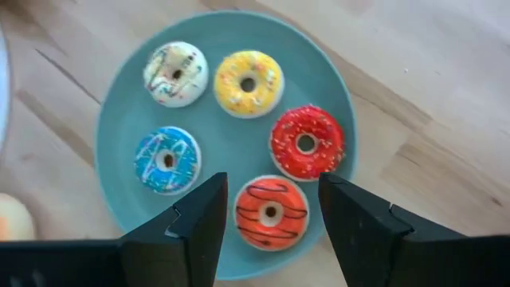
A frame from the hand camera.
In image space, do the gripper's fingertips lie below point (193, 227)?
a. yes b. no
b. no

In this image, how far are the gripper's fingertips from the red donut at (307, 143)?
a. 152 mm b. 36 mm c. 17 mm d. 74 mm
d. 74 mm

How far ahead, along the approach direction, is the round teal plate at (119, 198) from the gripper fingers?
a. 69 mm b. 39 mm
a. 69 mm

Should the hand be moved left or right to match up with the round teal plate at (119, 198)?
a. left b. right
a. left

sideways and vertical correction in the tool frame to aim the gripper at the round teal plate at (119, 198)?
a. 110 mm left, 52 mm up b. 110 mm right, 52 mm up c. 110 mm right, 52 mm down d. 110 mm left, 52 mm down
d. 110 mm left, 52 mm down

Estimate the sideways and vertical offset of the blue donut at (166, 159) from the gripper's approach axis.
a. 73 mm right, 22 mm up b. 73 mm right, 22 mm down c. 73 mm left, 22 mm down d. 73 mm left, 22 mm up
c. 73 mm left, 22 mm down

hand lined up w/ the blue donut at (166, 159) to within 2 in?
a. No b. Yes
a. No

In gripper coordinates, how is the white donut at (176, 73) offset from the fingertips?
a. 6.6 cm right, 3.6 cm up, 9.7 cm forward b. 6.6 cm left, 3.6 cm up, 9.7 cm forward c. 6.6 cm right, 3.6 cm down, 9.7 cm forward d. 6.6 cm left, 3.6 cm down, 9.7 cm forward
b. 6.6 cm left, 3.6 cm up, 9.7 cm forward

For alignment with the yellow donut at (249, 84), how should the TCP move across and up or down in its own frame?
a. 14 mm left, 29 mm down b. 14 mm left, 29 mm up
b. 14 mm left, 29 mm up

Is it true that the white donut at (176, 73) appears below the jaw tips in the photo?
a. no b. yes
a. no

